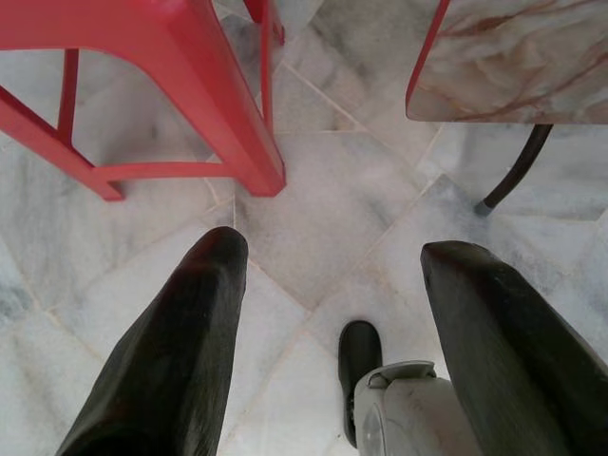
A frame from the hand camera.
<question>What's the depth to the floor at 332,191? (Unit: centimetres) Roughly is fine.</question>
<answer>67 centimeters.</answer>
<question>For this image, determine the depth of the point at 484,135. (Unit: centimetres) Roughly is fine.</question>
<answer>67 centimeters.</answer>
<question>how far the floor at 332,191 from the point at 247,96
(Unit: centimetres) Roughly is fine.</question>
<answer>28 centimeters.</answer>
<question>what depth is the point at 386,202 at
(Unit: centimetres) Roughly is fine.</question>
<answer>66 centimeters.</answer>
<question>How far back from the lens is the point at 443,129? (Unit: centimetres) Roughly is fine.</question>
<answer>68 centimeters.</answer>
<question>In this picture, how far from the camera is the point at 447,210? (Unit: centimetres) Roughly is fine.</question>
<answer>66 centimeters.</answer>
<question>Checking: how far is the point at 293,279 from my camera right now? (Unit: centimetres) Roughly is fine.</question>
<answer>65 centimeters.</answer>
